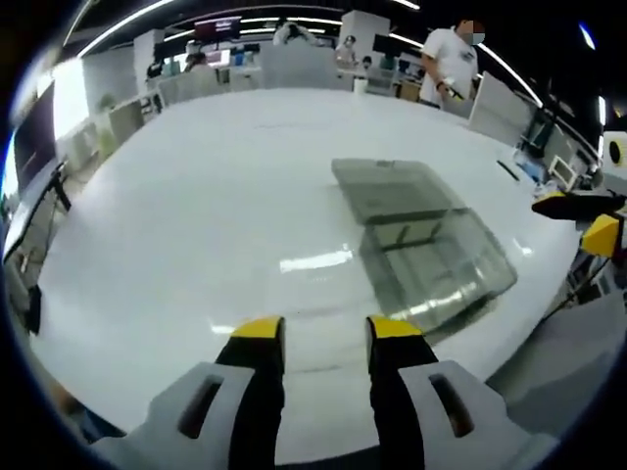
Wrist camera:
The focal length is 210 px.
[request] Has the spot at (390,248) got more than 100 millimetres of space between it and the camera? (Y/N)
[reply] Y.
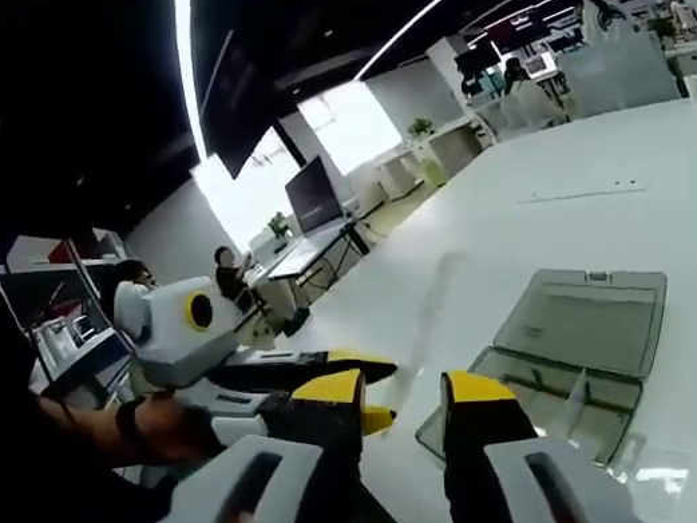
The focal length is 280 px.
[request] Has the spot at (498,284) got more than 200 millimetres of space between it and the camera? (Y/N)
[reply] Y.
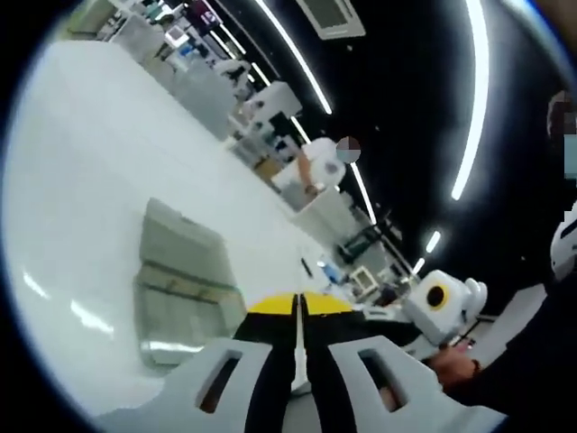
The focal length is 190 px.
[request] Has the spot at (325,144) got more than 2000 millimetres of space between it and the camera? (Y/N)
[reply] N.
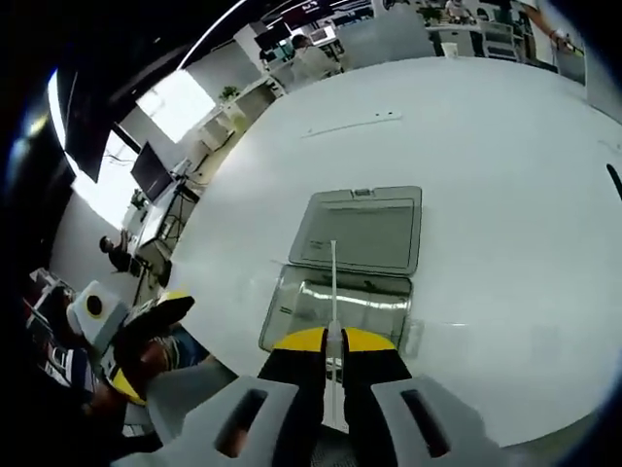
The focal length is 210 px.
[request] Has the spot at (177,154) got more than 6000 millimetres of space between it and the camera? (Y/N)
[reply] N.
